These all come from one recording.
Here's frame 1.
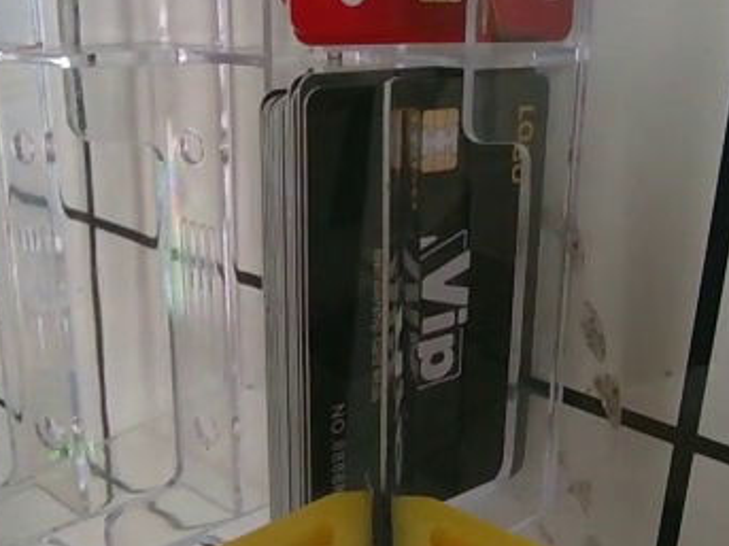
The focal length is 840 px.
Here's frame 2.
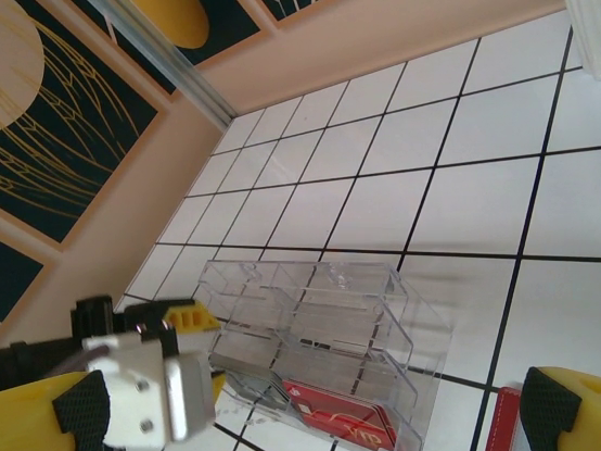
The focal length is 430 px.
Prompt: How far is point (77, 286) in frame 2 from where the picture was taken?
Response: around 724 millimetres

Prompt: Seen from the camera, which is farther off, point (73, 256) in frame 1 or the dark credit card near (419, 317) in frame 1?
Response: point (73, 256) in frame 1

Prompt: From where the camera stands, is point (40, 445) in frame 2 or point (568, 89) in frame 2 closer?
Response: point (40, 445) in frame 2

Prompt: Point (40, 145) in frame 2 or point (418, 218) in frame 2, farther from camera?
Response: point (40, 145) in frame 2

